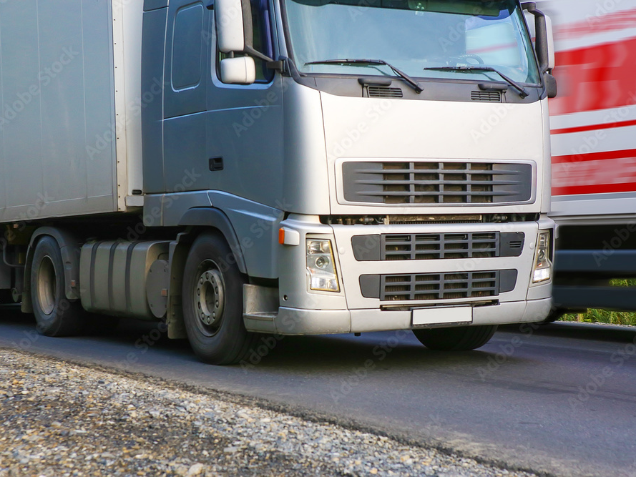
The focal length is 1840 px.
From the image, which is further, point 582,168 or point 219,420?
point 582,168

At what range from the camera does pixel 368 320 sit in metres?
13.5

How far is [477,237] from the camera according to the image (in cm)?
1413

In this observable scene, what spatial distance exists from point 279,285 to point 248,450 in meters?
4.63

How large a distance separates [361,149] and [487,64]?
5.58ft

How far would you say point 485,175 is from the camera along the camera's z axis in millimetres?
14283

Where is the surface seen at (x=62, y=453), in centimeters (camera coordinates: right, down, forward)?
(-122, 103, 882)

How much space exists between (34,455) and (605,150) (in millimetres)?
9524

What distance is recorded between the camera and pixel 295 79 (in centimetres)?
1323

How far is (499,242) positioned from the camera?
47.0 ft

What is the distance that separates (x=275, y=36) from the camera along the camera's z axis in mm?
13515

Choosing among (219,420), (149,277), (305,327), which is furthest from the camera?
(149,277)

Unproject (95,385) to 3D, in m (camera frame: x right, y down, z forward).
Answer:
(-1.53, 1.01, 12.65)

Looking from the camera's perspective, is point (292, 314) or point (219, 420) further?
point (292, 314)

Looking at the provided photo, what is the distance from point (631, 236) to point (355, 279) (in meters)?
4.67

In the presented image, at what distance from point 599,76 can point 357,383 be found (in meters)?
5.27

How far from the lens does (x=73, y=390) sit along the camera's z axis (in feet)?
39.9

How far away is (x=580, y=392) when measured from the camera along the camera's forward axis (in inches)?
492

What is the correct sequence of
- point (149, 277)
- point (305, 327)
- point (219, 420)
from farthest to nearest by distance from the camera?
point (149, 277) → point (305, 327) → point (219, 420)

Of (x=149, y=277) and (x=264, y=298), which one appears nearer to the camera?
(x=264, y=298)

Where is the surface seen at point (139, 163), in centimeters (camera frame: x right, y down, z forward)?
(-165, -69, 1694)

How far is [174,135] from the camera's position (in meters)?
15.8

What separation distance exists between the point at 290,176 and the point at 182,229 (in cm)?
308
